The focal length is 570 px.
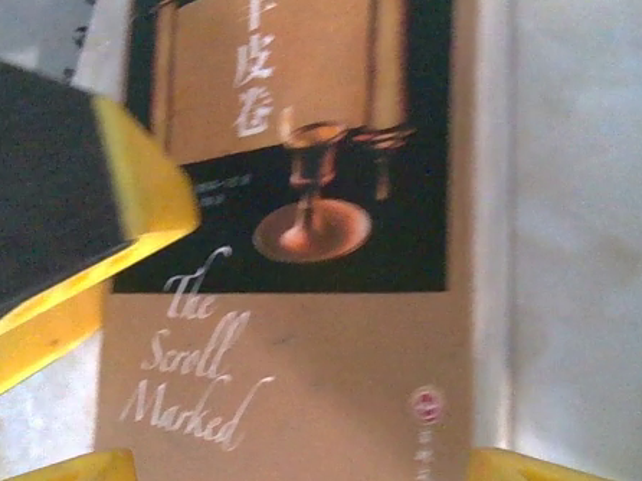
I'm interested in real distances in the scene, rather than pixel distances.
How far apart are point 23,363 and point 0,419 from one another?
0.101 meters

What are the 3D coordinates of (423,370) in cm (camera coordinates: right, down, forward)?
(2.3, 2.9, 12.7)

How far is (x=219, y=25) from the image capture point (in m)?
0.185

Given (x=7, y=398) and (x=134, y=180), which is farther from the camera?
(x=7, y=398)

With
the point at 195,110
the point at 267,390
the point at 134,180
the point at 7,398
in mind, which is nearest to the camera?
the point at 134,180

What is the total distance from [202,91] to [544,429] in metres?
0.141

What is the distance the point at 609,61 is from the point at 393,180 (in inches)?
2.21

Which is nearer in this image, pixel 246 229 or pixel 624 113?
pixel 624 113

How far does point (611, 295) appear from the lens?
127 mm

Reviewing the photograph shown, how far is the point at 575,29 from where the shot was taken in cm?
14.0

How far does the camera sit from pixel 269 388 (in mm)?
150

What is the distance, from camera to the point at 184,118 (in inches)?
7.47

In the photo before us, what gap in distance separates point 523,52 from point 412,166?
0.139 feet

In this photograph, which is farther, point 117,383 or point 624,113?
point 117,383

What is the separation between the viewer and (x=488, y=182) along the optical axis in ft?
0.479

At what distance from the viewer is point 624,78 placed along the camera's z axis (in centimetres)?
13.2

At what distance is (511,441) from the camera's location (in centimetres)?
13.4

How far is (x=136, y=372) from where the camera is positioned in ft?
0.606

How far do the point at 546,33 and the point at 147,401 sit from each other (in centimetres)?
15.6

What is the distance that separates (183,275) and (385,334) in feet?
0.245

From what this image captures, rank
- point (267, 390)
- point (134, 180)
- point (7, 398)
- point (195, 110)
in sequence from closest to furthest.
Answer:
point (134, 180), point (267, 390), point (195, 110), point (7, 398)

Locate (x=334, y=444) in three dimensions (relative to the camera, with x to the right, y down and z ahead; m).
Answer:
(0.003, 0.050, 0.136)

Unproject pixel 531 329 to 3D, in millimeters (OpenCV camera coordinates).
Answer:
(50, 21, 135)
